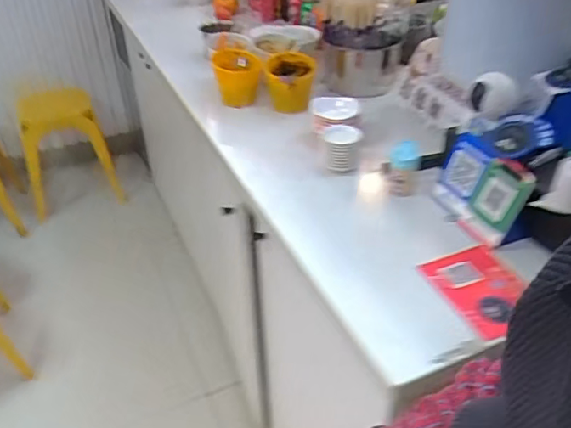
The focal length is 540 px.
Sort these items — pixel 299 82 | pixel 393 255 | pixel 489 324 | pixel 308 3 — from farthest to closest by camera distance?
pixel 308 3, pixel 299 82, pixel 393 255, pixel 489 324

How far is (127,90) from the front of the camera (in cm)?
258.6

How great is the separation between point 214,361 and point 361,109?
0.954m

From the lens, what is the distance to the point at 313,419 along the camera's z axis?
126.5cm

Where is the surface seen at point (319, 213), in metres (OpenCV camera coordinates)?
(0.063, -0.001, 1.001)

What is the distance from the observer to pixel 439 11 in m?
1.687

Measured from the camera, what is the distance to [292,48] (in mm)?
1293

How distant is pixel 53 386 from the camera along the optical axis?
1650 millimetres

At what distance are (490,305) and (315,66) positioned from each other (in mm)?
761

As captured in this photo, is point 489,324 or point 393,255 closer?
point 489,324

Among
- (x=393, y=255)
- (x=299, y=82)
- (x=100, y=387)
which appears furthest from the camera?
(x=100, y=387)

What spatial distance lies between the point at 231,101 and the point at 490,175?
69.1 centimetres

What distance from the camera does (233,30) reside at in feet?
4.673

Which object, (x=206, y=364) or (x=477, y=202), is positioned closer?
(x=477, y=202)

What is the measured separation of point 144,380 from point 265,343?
502mm

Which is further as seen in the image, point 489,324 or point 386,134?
point 386,134

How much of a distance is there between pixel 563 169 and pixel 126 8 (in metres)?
1.583

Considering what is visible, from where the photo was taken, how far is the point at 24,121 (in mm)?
2174

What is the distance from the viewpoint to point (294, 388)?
1.323 m

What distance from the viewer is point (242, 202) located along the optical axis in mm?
1013

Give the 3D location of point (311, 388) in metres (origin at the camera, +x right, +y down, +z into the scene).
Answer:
(0.059, 0.396, 1.236)

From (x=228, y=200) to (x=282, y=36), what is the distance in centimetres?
51.4

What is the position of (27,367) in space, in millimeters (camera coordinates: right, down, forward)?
(-782, 465, 1651)
